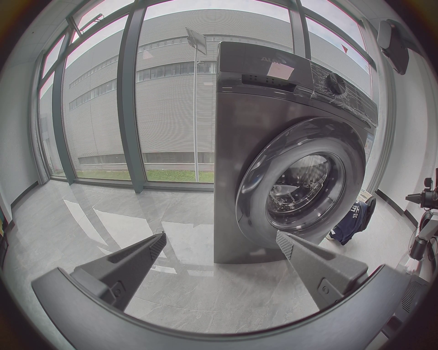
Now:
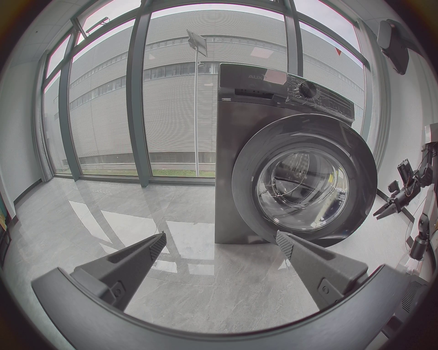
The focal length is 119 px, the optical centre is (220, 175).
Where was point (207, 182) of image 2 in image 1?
[206, 188]
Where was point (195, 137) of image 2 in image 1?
[194, 137]
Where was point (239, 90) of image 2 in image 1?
[247, 76]
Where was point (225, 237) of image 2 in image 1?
[225, 254]
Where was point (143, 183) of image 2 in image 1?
[137, 189]
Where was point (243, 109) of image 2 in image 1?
[253, 104]
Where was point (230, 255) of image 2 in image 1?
[231, 276]
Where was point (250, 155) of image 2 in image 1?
[263, 170]
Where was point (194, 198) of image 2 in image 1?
[191, 206]
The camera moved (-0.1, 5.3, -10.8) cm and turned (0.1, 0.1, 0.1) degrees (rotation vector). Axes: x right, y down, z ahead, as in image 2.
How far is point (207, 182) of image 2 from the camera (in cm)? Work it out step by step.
Match in image 1: (206, 188)
Lens distortion: small
Without the rotation = (206, 188) rotated by (-0.1, -0.1, -0.1) degrees = (206, 188)
Shift in y = 188 − 182 = 6 px, too small to triangulate
Depth by eye ≈ 124.2 cm
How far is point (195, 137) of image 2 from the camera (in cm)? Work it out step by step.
Match in image 1: (194, 137)
Lens distortion: small
Without the rotation = (194, 137) rotated by (-0.1, -0.1, -0.1) degrees = (194, 137)
Shift in x = 194 − 195 = -1 px, too small to triangulate
Depth by eye ≈ 110.3 cm
